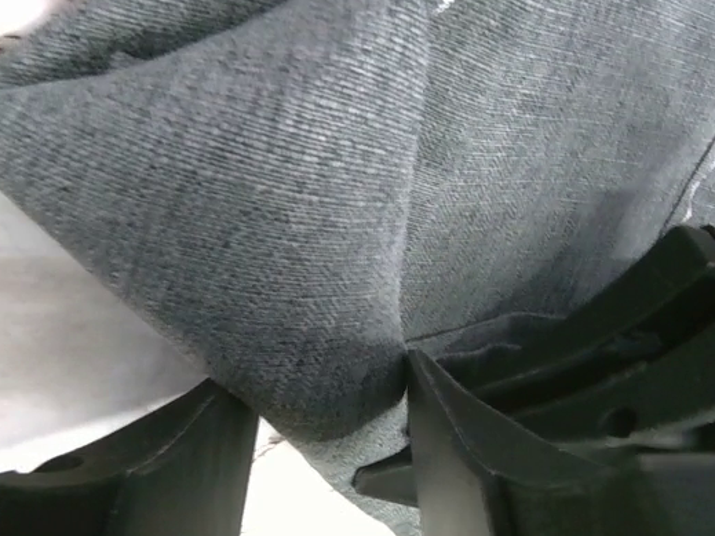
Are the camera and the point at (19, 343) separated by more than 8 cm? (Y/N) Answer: Y
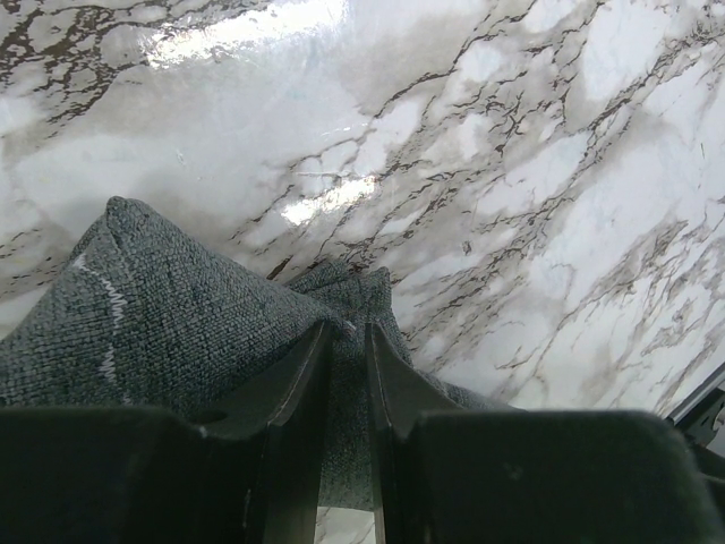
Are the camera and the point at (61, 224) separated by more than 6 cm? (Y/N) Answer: Y
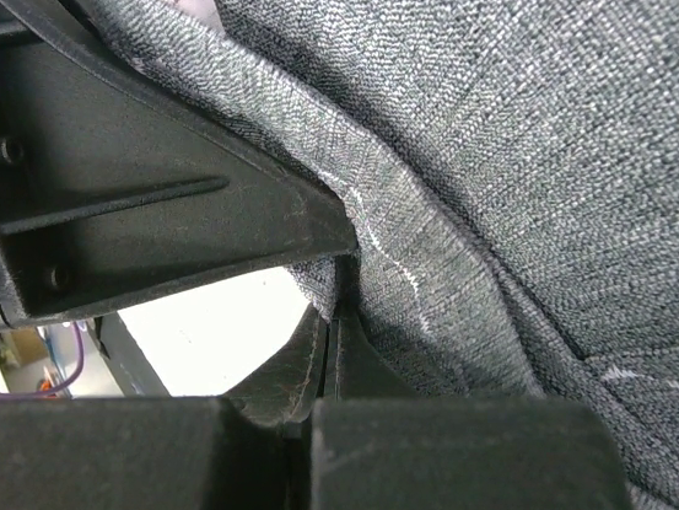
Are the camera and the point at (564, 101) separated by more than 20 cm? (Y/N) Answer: N
